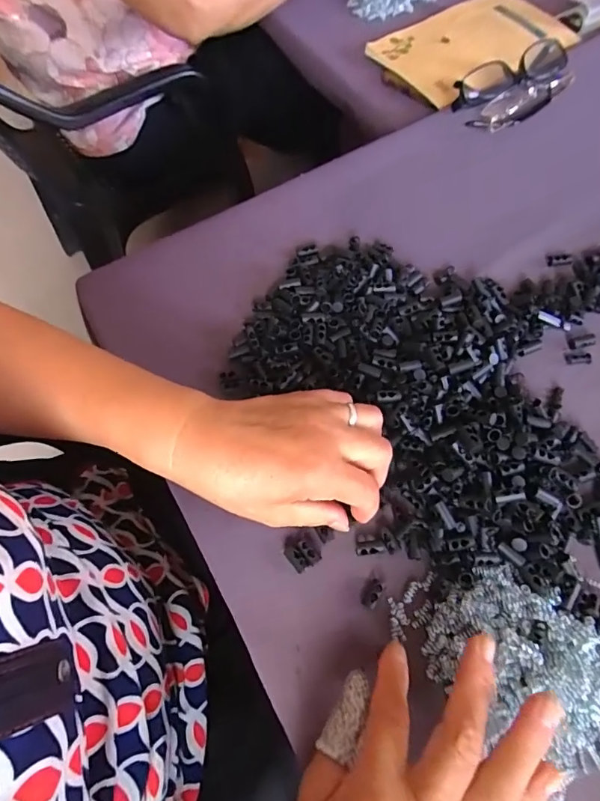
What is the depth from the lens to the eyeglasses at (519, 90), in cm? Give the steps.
Edges: (452, 110), (568, 60)
True span across the line of sight ≈ 13.0 cm
Span in pixels = √((568 − 452)² + (110 − 60)²) = 126 px
Focal length ≈ 460 px
Depth = focal length × true span ÷ span in pixels = 460 × 13.0 ÷ 126 = 47.5 cm
